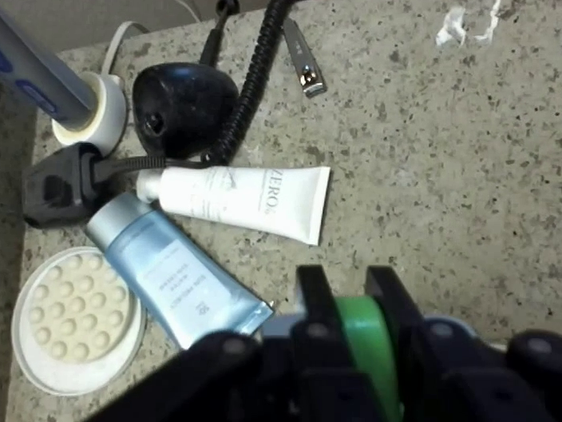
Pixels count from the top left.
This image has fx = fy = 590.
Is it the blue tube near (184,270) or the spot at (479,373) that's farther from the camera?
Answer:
blue tube near (184,270)
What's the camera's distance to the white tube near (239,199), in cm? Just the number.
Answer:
33.3
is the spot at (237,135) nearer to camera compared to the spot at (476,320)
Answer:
nope
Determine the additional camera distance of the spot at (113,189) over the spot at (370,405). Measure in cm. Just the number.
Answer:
27.7
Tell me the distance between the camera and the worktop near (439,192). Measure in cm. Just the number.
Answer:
33.0
